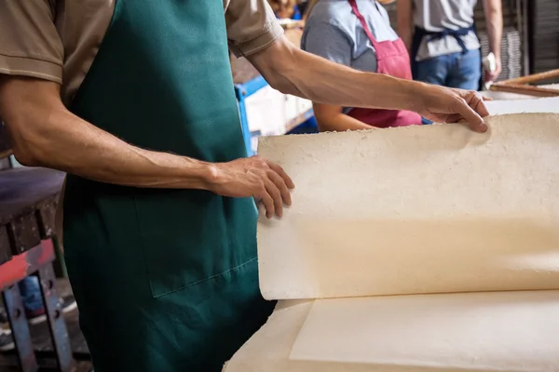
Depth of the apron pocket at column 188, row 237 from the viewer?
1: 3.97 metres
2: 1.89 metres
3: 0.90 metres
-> 2: 1.89 metres
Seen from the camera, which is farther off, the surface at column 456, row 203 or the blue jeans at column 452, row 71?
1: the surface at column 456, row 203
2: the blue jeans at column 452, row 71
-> 2: the blue jeans at column 452, row 71
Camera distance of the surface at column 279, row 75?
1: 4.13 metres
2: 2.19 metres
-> 2: 2.19 metres
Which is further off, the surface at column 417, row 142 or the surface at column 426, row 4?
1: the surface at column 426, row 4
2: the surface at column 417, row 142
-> 1: the surface at column 426, row 4
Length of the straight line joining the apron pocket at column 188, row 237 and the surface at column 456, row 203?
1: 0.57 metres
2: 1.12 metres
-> 1: 0.57 metres
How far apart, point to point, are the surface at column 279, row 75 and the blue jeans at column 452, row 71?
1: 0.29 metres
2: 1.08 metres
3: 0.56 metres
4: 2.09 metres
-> 4: 2.09 metres
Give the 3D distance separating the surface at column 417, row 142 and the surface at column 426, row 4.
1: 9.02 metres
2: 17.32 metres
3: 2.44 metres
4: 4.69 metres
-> 3: 2.44 metres
